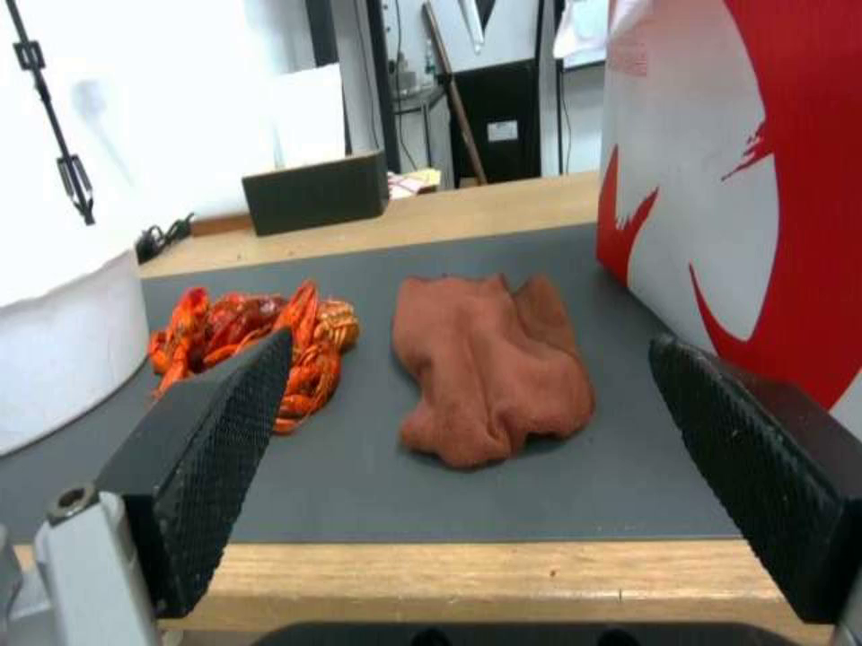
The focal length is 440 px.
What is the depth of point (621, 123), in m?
0.356
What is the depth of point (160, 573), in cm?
7.2
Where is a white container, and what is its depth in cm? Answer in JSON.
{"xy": [64, 331], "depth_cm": 35.6}
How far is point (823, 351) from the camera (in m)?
0.204
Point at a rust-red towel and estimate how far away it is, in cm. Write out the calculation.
Pixel: (488, 362)
Endpoints: (410, 376), (583, 360)
Span in pixels = √((583 − 410)² + (376 − 360)²) = 174 px
Real span ≈ 12.5 cm
Depth = focal length × real span / span in pixels = 440 × 12.5 / 174 = 31.6 cm
